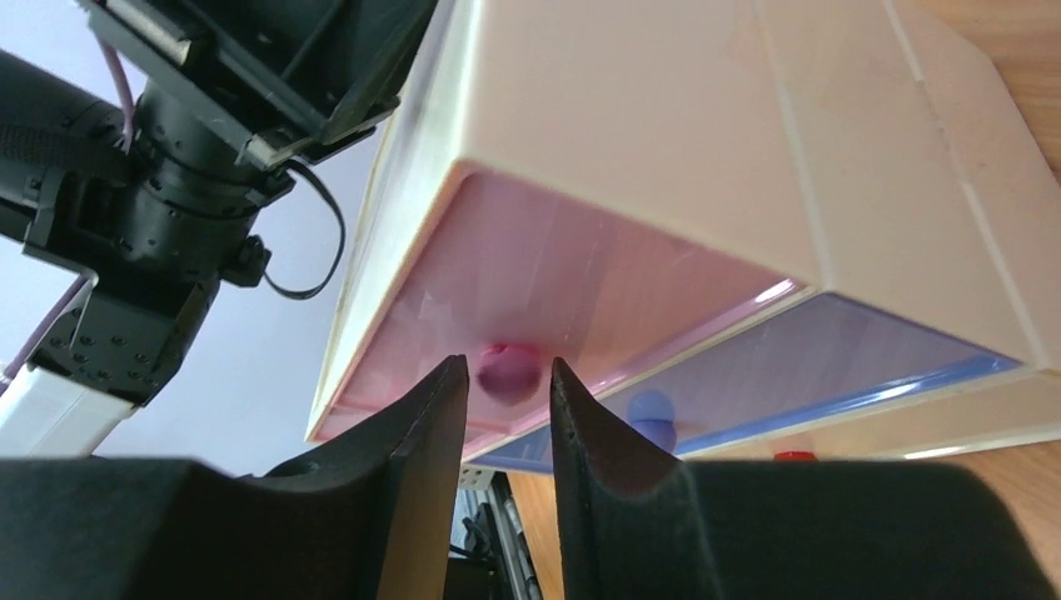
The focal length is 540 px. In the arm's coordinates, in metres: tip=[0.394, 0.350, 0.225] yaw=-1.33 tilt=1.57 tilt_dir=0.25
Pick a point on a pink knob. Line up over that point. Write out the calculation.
Pink knob: at (509, 361)
Spot straight below the gripper: (503, 367)
Gap right in the picture ≈ 0.003 m
Gap up in the picture ≈ 0.000 m
Picture right, in the arm's axes = (cos(yaw), sin(yaw)) = (cos(-1.33), sin(-1.33)) = (0.238, -0.971)
Picture up, in the arm's axes = (-sin(yaw), cos(yaw)) = (0.971, 0.238)
Move = gap right · picture right + gap up · picture up = 0.003 · (0.238, -0.971) + 0.000 · (0.971, 0.238) = (0.001, -0.003) m
New position = tip + move = (0.394, 0.350) + (0.001, -0.003) = (0.395, 0.347) m
Distance to move = √(0.001² + (-0.003)²) = 0.003 m
Already lined up (within 0.02 m)? 0.003 < 0.02, so yes
